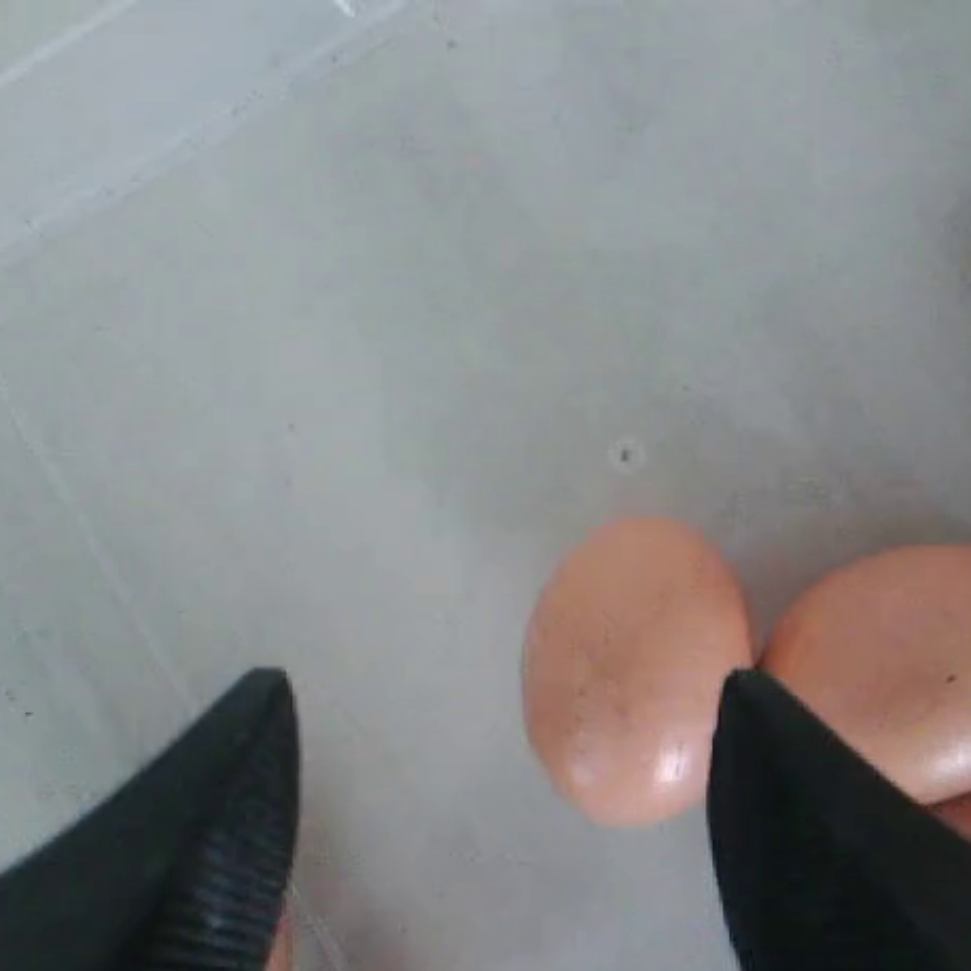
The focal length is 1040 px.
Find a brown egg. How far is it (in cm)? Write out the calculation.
Position in the image: (637, 634)
Endpoints: (581, 806), (682, 526)
Size in the image = √((682 - 581)² + (806 - 526)²) = 298 px
Real size ≈ 5.2 cm
Depth = focal length × real size / size in the image = 1040 × 5.2 / 298 = 18.1 cm
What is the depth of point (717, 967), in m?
0.101
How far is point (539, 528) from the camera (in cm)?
22.3
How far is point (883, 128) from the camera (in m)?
0.206
